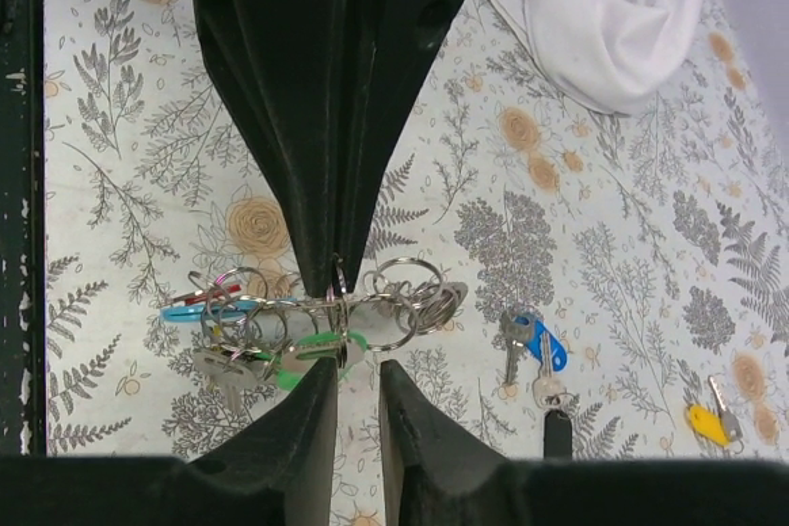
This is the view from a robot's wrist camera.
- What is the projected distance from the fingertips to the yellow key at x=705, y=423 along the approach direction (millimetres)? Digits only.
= 109
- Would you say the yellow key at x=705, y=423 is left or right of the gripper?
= right
